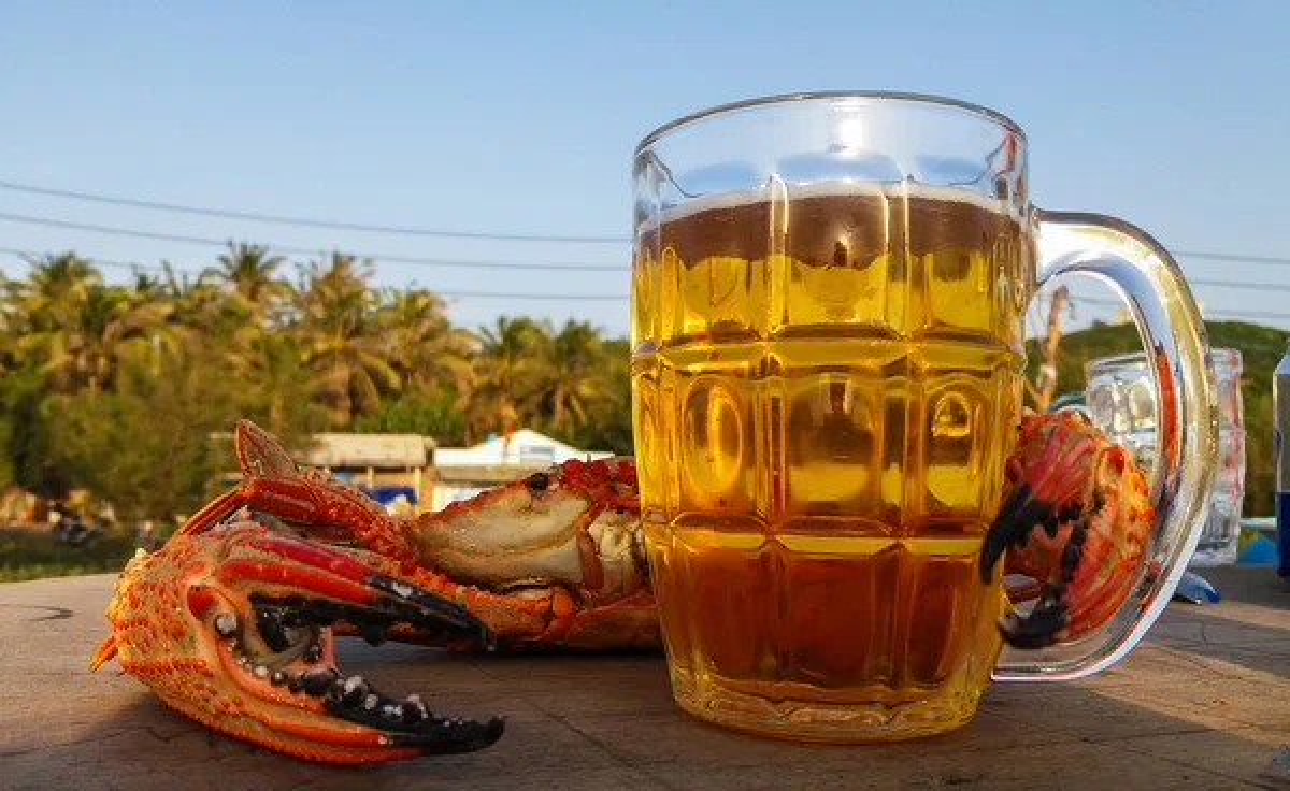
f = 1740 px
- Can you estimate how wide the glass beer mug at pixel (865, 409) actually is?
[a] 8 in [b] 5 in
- [b] 5 in
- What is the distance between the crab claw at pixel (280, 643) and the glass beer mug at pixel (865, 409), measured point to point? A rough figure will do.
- 5 in
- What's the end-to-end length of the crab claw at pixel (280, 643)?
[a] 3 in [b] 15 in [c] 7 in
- [a] 3 in
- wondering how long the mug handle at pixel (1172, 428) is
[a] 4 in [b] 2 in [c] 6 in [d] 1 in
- [a] 4 in
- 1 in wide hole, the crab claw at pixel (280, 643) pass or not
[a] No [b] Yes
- [a] No
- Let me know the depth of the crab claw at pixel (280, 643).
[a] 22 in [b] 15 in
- [b] 15 in
